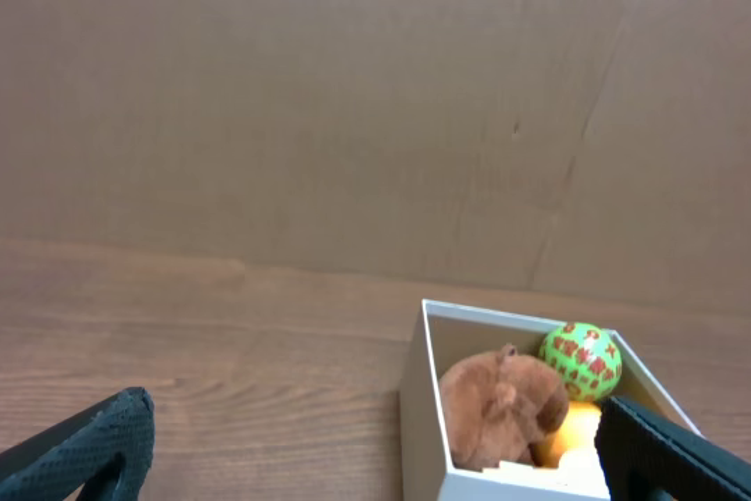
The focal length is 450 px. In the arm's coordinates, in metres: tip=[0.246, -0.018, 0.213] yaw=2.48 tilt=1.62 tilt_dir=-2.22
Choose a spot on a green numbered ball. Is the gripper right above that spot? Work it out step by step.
Green numbered ball: pixel (580, 352)
Where the gripper would land: below the picture
Error right in the picture ≈ 0.187 m
Error up in the picture ≈ 0.228 m
Picture right, in the arm's axes = (cos(yaw), sin(yaw)) = (cos(2.48), sin(2.48)) = (-0.789, 0.614)
Picture up, in the arm's axes = (-sin(yaw), cos(yaw)) = (-0.614, -0.789)
Move = error right · picture right + error up · picture up = 0.187 · (-0.789, 0.614) + 0.228 · (-0.614, -0.789) = (-0.288, -0.065) m
Goal = tip + move = (0.246, -0.018) + (-0.288, -0.065) = (-0.042, -0.083) m
Length of the move = √((-0.288)² + (-0.065)²) = 0.295 m
Lined up (within 0.02 m)? 0.295 ≥ 0.02, so no
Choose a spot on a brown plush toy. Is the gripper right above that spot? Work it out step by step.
Brown plush toy: pixel (504, 394)
Where the gripper would land: below the picture
Error right in the picture ≈ 0.116 m
Error up in the picture ≈ 0.182 m
Picture right, in the arm's axes = (cos(yaw), sin(yaw)) = (cos(2.48), sin(2.48)) = (-0.789, 0.614)
Picture up, in the arm's axes = (-sin(yaw), cos(yaw)) = (-0.614, -0.789)
Move = error right · picture right + error up · picture up = 0.116 · (-0.789, 0.614) + 0.182 · (-0.614, -0.789) = (-0.203, -0.072) m
Goal = tip + move = (0.246, -0.018) + (-0.203, -0.072) = (0.043, -0.090) m
Length of the move = √((-0.203)² + (-0.072)²) = 0.215 m
Lined up (within 0.02 m)? 0.215 ≥ 0.02, so no
